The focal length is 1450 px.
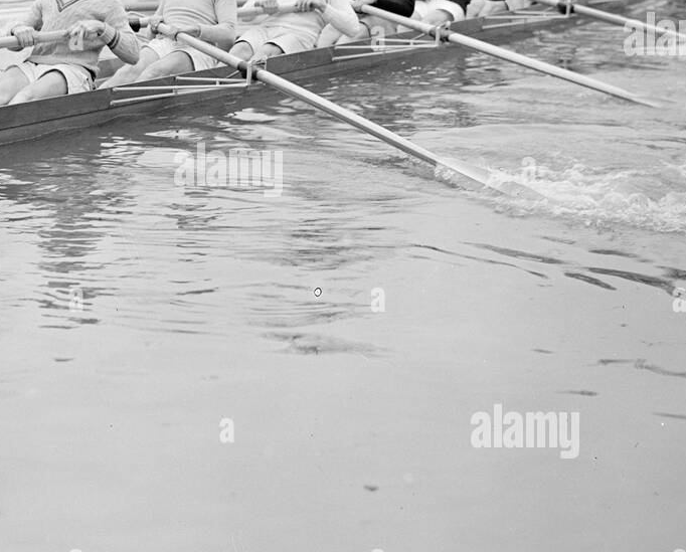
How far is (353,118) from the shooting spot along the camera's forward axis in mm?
10275

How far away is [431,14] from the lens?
1454cm

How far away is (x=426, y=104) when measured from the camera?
1273cm

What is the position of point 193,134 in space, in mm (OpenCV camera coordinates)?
(-1132, -1076, 10894)

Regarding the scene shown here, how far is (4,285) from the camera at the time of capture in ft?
24.2

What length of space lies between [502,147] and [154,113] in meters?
2.70

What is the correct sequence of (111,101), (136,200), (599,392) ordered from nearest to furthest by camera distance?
(599,392) → (136,200) → (111,101)

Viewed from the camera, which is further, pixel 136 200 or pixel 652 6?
pixel 652 6

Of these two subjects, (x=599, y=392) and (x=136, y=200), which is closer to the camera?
(x=599, y=392)

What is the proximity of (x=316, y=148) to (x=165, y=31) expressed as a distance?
55.3 inches

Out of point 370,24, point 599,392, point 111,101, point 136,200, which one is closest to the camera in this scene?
point 599,392

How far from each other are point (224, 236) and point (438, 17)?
21.9ft

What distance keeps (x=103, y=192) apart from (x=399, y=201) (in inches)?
75.3

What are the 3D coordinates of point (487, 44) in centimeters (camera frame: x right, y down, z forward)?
(124, -200, 1254)

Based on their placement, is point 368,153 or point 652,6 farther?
point 652,6

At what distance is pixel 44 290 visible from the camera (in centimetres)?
736

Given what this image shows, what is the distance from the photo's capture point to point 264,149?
1058 cm

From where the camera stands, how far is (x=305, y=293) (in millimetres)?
7573

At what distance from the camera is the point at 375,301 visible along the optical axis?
24.6ft

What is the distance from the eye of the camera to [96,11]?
9868 mm

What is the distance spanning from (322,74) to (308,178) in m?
3.53

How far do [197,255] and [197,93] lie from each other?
141 inches

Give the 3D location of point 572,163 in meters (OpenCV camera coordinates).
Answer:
(1.64, -0.81, 10.50)
